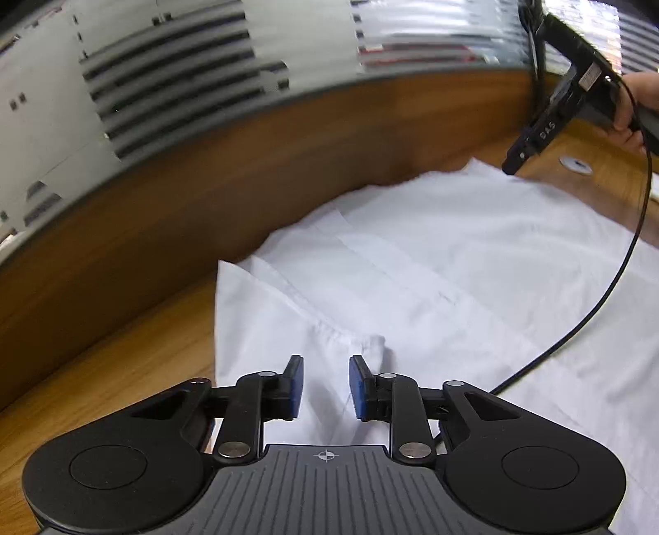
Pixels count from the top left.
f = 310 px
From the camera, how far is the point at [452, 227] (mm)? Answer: about 300 mm
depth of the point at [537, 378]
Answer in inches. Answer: about 6.7 in
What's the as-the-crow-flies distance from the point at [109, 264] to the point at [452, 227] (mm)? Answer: about 335 mm
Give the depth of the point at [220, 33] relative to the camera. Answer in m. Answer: about 0.190 m
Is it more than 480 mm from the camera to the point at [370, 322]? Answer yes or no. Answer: no
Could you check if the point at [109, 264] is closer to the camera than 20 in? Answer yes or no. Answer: yes
